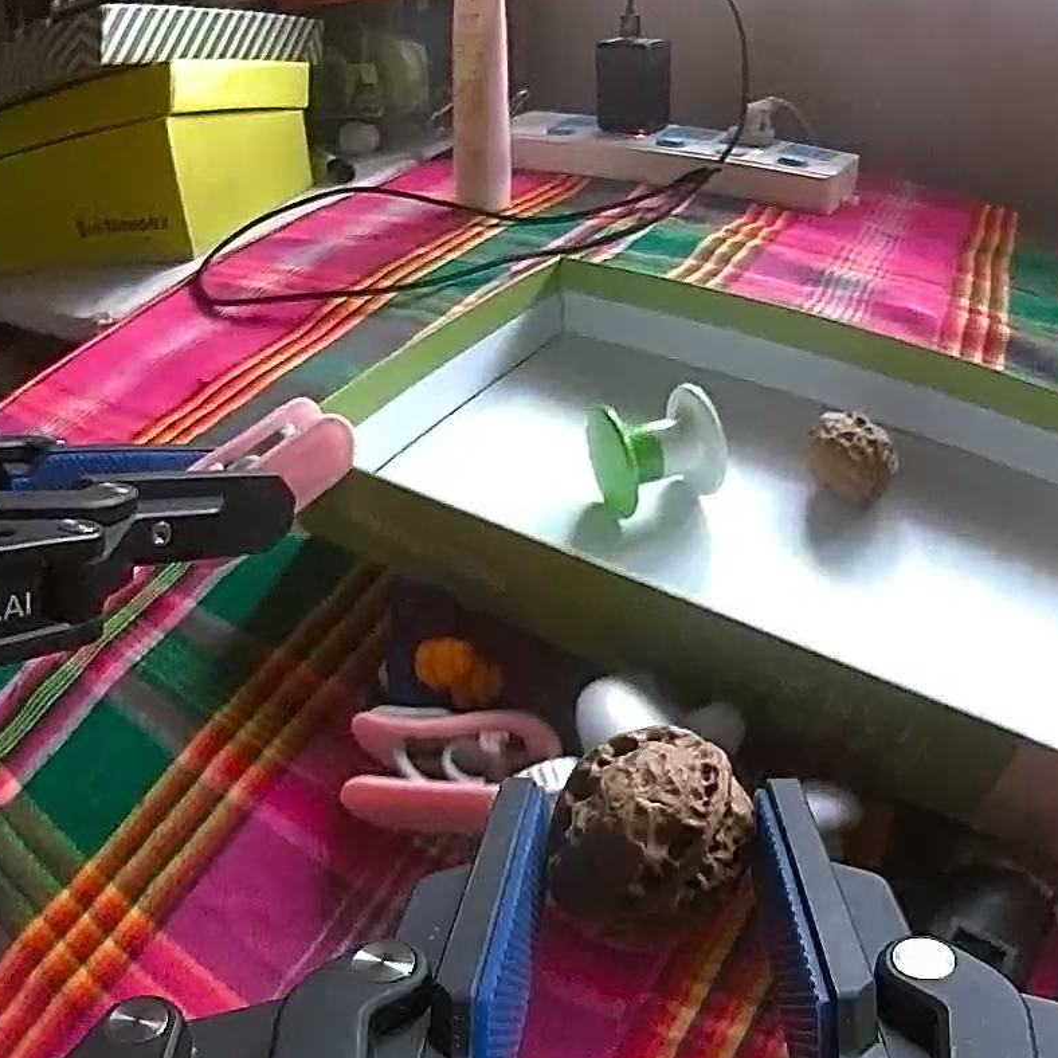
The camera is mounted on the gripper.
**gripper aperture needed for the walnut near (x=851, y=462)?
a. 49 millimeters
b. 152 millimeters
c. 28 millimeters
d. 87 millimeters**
c. 28 millimeters

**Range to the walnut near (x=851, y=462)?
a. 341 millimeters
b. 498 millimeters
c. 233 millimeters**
c. 233 millimeters

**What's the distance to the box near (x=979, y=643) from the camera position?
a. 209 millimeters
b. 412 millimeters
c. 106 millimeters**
a. 209 millimeters

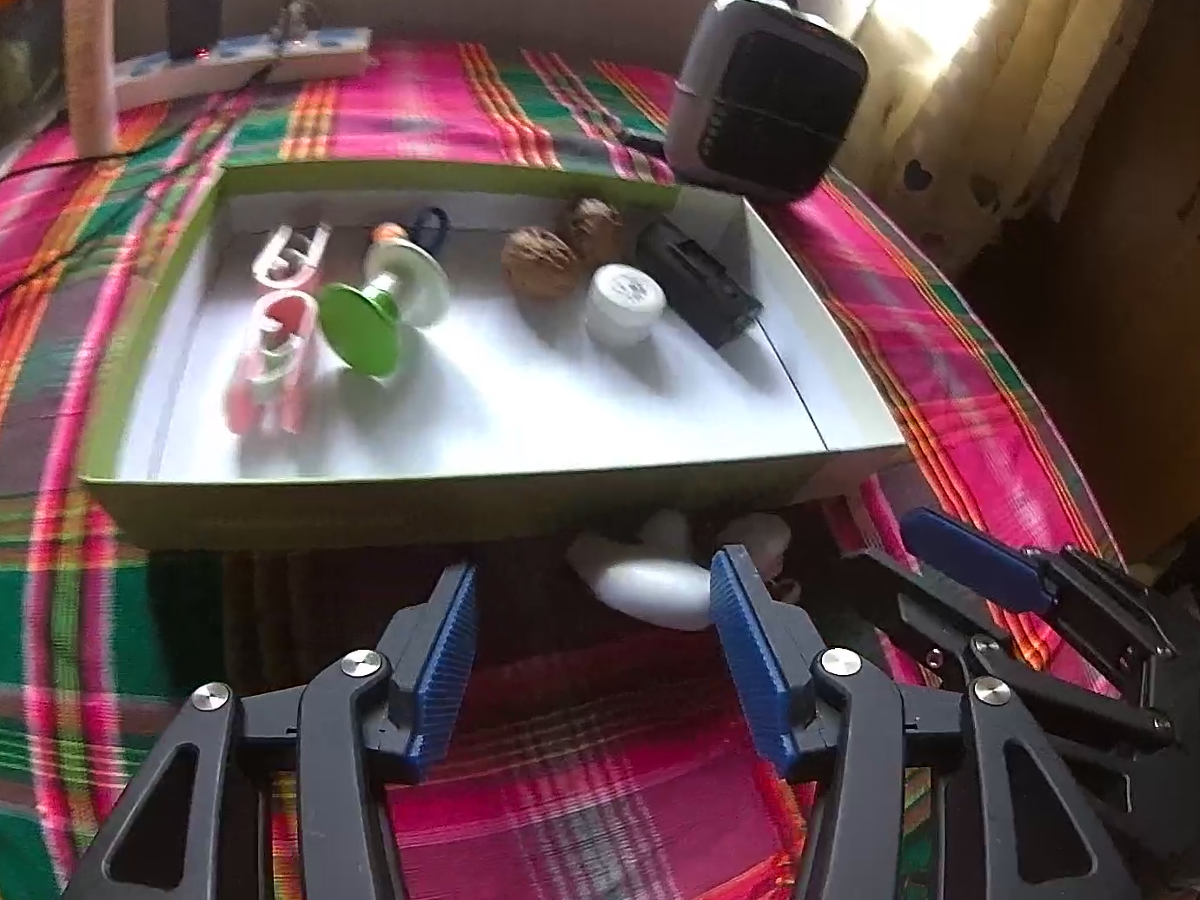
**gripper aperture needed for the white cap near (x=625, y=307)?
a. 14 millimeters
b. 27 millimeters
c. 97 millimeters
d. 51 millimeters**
b. 27 millimeters

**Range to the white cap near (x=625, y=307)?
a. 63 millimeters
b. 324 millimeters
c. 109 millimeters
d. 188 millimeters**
d. 188 millimeters

